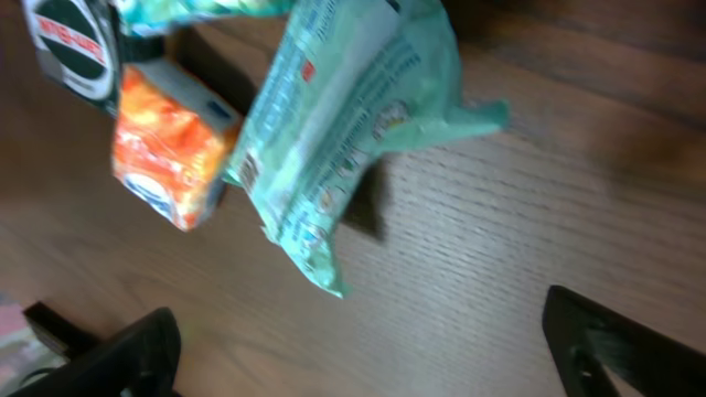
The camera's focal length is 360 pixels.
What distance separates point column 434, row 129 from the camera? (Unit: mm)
Around 87 mm.

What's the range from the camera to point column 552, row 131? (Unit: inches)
Depth: 4.5 in.

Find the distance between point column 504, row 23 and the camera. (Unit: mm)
Approximately 107 mm.

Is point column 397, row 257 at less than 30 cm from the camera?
yes

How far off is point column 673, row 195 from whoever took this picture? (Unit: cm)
Approximately 10.7 cm.

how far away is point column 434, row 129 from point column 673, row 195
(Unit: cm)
approx 8.1 cm

